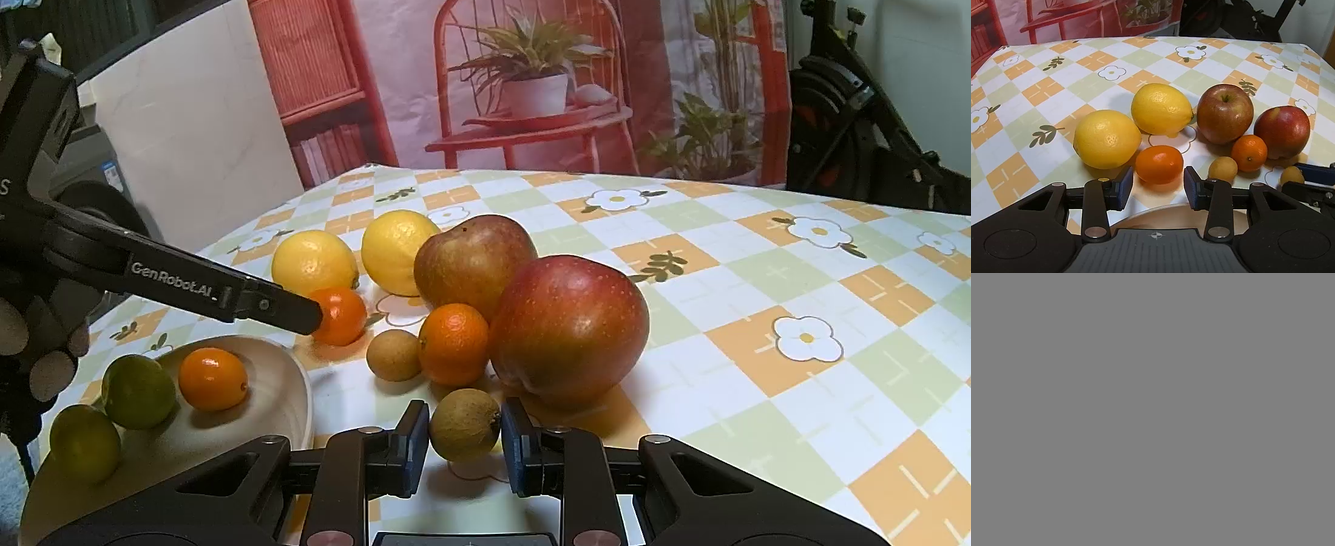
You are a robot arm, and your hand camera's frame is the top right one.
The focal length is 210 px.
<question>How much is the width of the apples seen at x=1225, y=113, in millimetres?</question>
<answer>about 59 mm</answer>
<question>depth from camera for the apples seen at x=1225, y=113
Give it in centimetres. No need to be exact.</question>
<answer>about 19 cm</answer>
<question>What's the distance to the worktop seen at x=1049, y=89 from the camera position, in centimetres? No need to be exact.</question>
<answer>about 29 cm</answer>
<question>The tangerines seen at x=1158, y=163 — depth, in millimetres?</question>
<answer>about 153 mm</answer>
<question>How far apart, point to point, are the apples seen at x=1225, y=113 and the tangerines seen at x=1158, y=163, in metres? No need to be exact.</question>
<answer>about 0.09 m</answer>
